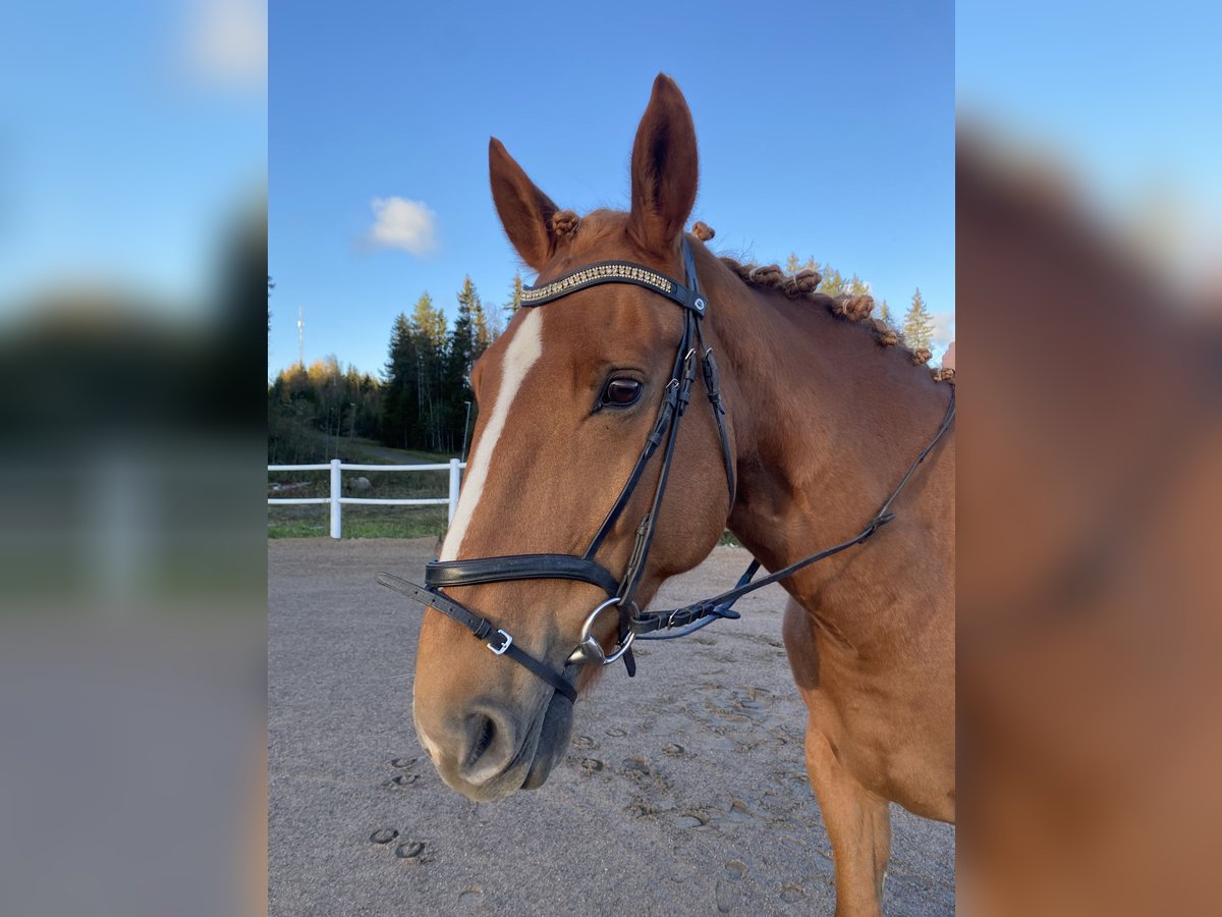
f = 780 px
How far apart, point to point, are the browband crystal at (600, 277) and the bridle at (647, 522)?
=> Around 341 millimetres
What depth would a depth sensor at the camera report for the browband crystal at (600, 277)?
=> Around 1078 millimetres
